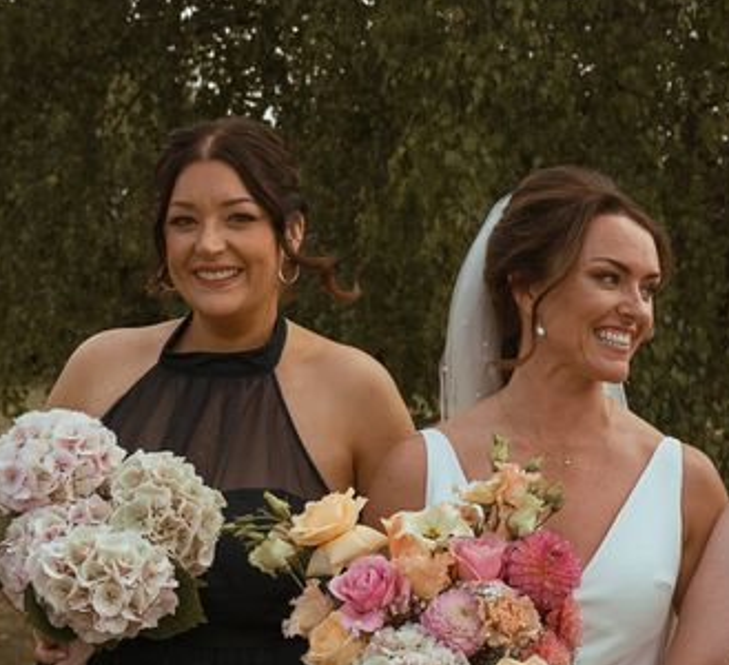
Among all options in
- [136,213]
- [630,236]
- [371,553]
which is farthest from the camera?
[136,213]

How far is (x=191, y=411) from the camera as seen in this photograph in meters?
4.21

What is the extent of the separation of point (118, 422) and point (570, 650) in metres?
1.37

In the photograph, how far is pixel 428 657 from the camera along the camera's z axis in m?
3.16

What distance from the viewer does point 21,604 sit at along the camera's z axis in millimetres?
3699

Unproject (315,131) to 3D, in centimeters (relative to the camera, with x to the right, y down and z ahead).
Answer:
(-25, -102, 917)

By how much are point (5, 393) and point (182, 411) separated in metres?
8.17

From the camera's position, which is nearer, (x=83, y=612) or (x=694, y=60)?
(x=83, y=612)

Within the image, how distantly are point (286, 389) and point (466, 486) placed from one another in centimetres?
86

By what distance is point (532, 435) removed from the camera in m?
4.07

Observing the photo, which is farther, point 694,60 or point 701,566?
point 694,60

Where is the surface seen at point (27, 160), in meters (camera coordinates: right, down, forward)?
(-1.94, -0.98, 10.42)

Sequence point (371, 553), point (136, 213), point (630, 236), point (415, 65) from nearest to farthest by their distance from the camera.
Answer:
point (371, 553)
point (630, 236)
point (415, 65)
point (136, 213)

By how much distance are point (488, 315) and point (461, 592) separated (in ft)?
3.80

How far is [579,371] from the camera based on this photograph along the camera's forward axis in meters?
4.03

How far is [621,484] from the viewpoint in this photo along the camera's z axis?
13.2ft

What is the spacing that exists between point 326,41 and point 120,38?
2227 mm

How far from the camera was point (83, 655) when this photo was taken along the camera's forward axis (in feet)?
12.3

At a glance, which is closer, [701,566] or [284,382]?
[701,566]

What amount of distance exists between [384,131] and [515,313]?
189 inches

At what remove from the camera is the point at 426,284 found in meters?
8.10

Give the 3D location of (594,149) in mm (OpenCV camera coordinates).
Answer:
(1024, -811, 7863)

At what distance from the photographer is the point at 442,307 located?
7.71 metres
